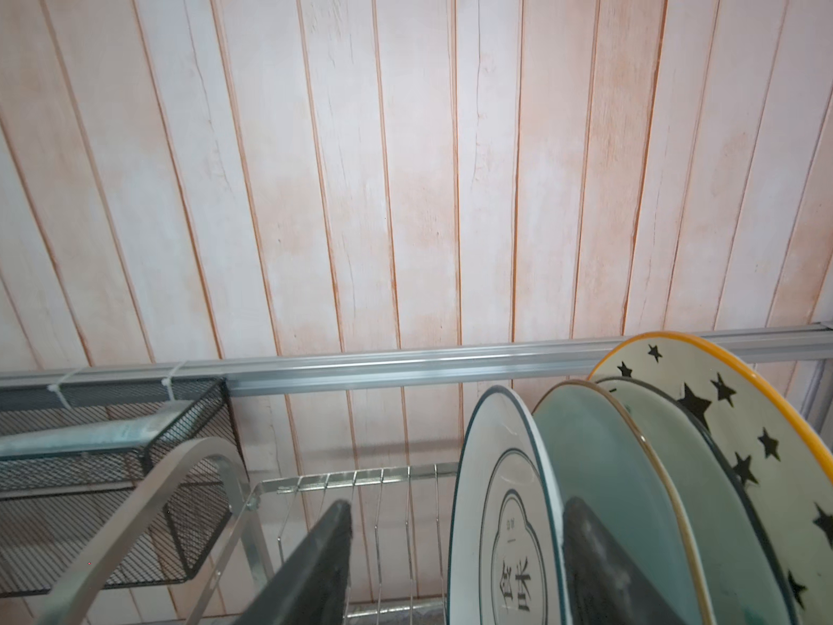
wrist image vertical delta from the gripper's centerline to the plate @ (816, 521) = 3.2cm down
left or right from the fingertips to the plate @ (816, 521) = right
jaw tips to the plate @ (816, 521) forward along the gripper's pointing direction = 2.3cm
